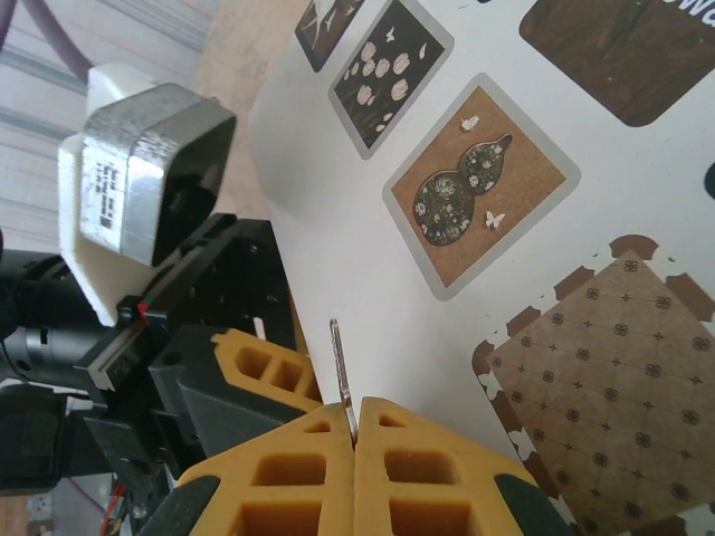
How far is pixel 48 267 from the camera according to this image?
17.8 centimetres

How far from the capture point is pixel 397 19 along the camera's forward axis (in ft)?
0.42

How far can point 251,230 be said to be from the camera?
0.19m

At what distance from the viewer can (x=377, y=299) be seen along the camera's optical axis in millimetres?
116

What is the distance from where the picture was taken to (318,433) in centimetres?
7.7

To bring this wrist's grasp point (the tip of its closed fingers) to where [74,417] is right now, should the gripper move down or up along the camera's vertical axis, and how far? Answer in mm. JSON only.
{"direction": "down", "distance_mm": 110}

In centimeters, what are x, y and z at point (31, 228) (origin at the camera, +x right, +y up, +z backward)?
(-45.4, 5.2, -61.3)

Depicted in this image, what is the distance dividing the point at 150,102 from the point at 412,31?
7.4 cm

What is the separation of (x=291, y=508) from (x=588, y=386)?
0.165ft

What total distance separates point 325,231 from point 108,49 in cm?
59.7

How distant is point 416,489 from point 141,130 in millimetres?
98

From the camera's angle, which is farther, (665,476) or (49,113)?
(49,113)

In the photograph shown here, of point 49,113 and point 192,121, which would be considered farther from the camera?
point 49,113

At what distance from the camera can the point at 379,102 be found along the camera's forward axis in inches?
5.03

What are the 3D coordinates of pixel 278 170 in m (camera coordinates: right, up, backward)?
(-0.029, 0.036, -0.167)

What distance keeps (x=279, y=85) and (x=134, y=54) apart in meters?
0.53

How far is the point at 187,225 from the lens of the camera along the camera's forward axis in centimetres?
13.2

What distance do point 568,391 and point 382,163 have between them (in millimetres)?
75

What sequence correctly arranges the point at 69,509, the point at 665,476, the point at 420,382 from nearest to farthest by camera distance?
1. the point at 665,476
2. the point at 420,382
3. the point at 69,509

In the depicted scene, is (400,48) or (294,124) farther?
(294,124)

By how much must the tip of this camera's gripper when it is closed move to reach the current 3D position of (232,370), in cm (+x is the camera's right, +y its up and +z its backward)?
(-3.6, 0.3, -3.4)

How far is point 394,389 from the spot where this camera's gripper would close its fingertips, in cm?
1.6

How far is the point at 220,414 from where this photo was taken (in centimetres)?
12.3

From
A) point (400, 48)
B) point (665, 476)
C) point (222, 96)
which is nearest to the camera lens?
point (665, 476)

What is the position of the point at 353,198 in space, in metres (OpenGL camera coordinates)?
(0.000, 0.020, -0.129)

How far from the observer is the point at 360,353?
0.12 m

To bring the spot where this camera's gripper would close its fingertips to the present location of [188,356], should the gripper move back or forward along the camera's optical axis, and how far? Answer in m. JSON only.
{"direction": "forward", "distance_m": 0.037}
